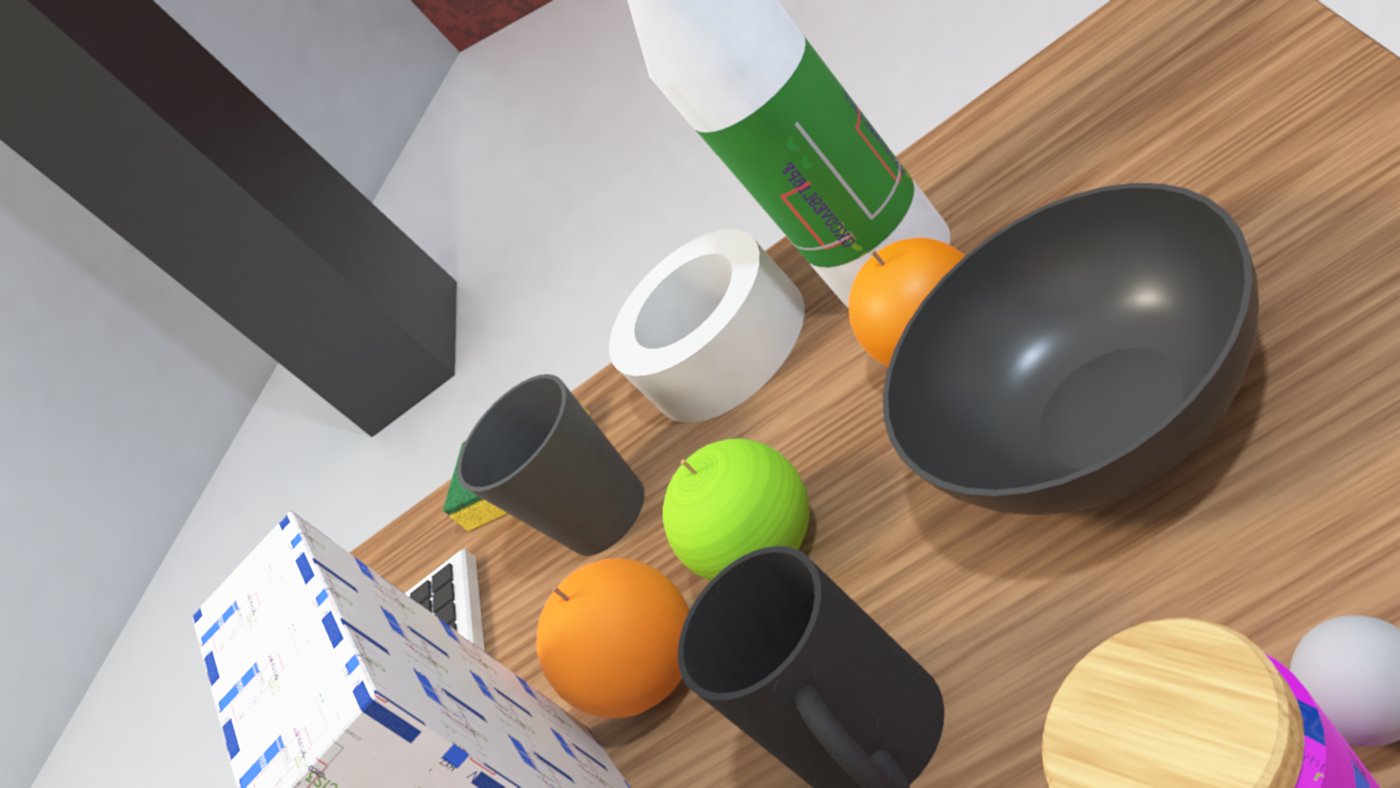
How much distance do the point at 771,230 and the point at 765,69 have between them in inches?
64.81

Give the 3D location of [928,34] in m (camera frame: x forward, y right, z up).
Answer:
(2.415, 0.404, 0.635)

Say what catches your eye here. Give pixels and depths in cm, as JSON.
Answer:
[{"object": "mug", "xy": [814, 676], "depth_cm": 52.6}, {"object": "bowl", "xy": [1076, 351], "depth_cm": 65.8}]

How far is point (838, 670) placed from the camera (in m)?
0.532

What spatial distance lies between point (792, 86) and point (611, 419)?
0.931 ft

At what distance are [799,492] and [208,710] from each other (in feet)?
7.024

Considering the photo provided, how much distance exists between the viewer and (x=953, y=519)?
648 mm

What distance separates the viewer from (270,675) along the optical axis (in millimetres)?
525

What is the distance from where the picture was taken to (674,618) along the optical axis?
2.196 feet

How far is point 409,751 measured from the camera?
0.483 meters

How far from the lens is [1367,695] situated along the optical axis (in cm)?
43.4

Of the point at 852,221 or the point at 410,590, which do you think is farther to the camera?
the point at 410,590

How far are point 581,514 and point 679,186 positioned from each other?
1.929 meters

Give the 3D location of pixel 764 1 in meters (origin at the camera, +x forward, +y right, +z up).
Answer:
(0.689, 0.033, 0.198)

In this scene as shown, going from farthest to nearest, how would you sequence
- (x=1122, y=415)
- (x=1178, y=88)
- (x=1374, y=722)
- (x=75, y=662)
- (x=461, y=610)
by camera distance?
(x=75, y=662) → (x=461, y=610) → (x=1178, y=88) → (x=1122, y=415) → (x=1374, y=722)

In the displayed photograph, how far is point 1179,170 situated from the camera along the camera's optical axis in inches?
27.65

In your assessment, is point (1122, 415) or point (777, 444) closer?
point (1122, 415)

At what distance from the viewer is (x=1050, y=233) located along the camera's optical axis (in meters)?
0.658
